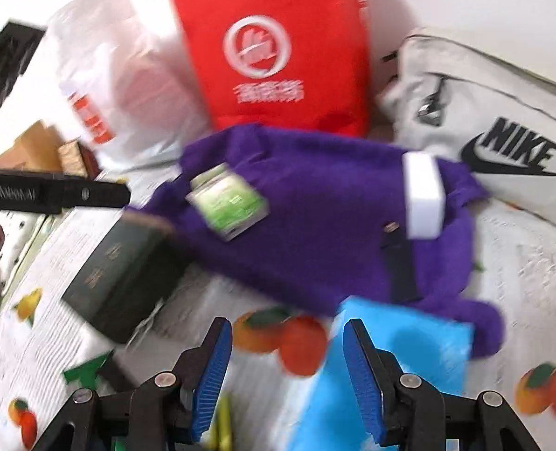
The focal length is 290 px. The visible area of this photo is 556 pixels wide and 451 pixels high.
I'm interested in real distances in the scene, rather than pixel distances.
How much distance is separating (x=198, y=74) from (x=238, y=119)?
9.5 centimetres

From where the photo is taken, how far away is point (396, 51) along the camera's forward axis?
34.9 centimetres

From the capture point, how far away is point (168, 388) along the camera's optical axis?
0.219ft

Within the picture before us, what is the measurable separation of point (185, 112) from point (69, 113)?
22.24 inches

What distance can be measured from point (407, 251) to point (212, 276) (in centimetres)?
18.9

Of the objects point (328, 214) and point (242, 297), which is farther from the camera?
point (328, 214)

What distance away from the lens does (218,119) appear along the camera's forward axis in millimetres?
429

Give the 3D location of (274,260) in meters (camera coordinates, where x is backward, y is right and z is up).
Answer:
(-0.270, -0.003, -0.033)

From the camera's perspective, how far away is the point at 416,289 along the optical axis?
0.711ft

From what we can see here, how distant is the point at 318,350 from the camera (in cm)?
20.7

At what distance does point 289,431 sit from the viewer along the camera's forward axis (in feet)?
0.547

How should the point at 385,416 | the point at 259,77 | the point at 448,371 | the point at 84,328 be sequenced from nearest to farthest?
the point at 385,416 → the point at 448,371 → the point at 84,328 → the point at 259,77

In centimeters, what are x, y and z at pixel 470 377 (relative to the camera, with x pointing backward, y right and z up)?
(-15.9, 14.7, -11.2)

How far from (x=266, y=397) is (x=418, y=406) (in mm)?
163

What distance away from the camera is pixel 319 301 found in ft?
0.692

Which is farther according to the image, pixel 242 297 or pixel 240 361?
pixel 242 297

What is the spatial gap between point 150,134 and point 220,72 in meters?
0.142

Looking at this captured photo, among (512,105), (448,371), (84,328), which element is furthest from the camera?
(84,328)

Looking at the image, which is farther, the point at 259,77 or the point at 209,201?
the point at 259,77

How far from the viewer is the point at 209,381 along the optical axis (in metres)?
0.079

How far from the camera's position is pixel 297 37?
279mm

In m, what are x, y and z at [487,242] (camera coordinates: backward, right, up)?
(-0.237, 0.214, -0.013)

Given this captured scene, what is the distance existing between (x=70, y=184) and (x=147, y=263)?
121 mm
